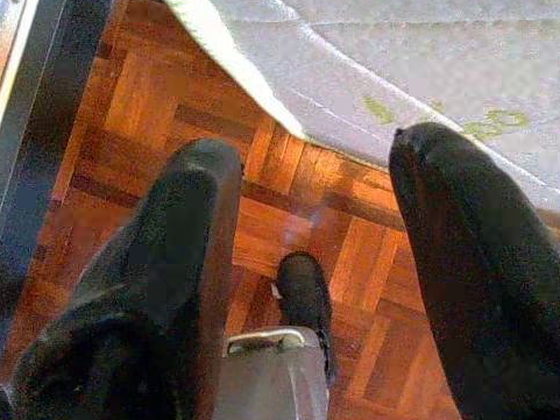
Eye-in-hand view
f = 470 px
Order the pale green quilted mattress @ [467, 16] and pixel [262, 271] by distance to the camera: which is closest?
The pale green quilted mattress @ [467, 16] is nearer.

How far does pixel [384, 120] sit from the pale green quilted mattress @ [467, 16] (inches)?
About 7 inches.

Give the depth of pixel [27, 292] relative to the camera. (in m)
0.77 meters, roughly.

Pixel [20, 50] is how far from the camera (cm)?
The camera is 62 centimeters from pixel [20, 50].

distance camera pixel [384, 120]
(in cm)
Pixel [384, 120] sits about 31 centimeters away.

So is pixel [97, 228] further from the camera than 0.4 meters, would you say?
Yep

